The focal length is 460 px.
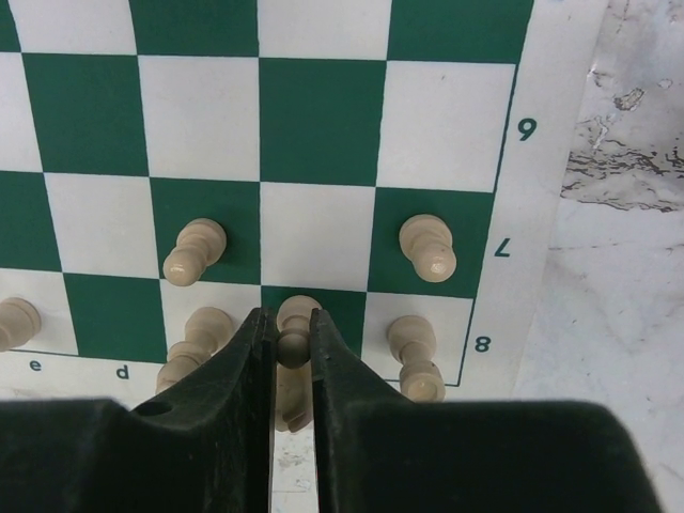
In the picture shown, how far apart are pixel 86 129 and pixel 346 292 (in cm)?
10.0

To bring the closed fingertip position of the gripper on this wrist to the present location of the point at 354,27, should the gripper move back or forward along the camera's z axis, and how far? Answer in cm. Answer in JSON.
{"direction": "back", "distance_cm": 1.9}

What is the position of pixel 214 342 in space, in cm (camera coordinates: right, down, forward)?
(-4.4, 3.0, 15.7)

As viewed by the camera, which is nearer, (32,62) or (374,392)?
(374,392)

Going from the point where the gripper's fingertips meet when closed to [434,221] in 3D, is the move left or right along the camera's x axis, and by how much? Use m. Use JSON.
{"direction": "right", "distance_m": 0.044}

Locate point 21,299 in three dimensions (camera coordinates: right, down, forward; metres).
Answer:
(-0.122, 0.017, 0.168)

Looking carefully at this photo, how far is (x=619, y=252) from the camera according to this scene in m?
0.155

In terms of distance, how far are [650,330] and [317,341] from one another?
0.125m

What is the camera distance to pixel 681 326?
0.540 ft

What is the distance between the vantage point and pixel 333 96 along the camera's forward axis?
5.39 inches

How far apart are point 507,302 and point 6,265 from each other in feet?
0.592

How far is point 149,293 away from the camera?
0.539ft

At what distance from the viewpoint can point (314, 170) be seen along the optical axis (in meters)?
0.146

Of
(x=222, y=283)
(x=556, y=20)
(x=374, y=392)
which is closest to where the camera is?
(x=374, y=392)

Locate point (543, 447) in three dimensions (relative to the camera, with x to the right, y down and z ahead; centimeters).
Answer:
(1.4, 1.3, 3.3)

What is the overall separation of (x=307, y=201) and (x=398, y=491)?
0.408 ft

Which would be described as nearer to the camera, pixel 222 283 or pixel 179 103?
pixel 179 103

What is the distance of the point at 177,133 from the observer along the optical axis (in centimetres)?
14.2

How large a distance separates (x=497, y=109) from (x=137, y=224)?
12.0 cm

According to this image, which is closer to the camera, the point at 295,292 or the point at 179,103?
the point at 179,103

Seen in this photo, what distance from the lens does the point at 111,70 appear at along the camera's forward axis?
13.5cm

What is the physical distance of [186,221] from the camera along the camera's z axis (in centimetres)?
15.3

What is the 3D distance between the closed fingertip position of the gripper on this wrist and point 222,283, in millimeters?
32

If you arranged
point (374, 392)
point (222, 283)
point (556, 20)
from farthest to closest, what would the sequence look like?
point (222, 283) > point (556, 20) > point (374, 392)

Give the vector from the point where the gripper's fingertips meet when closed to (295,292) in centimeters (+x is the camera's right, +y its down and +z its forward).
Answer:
(-0.1, -0.7, 1.4)

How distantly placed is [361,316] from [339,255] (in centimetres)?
2.5

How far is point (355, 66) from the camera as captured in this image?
0.134 meters
